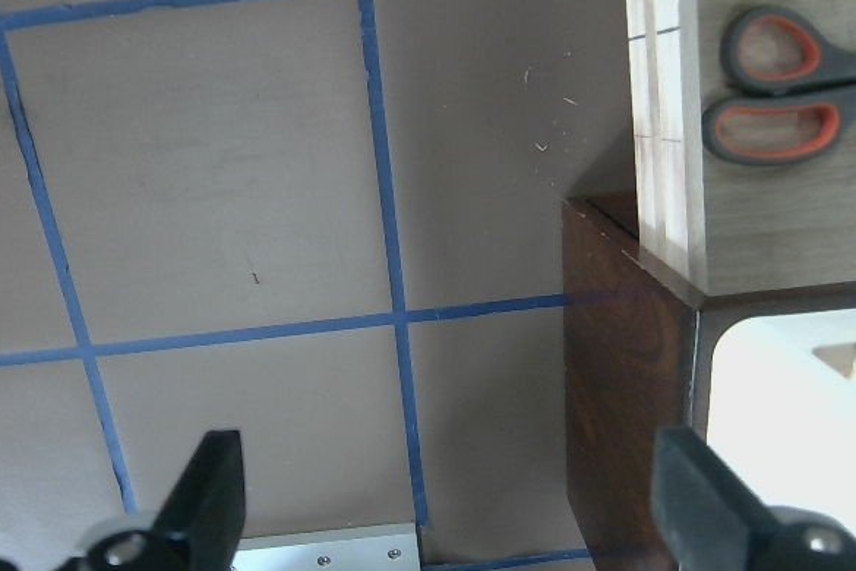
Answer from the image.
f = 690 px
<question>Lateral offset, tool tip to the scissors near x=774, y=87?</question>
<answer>167 millimeters right</answer>
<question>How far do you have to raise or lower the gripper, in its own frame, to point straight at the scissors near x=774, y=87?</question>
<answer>88 millimeters up</answer>
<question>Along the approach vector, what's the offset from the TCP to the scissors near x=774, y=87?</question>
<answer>199 millimeters</answer>
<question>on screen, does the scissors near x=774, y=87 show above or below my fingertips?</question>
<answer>above</answer>
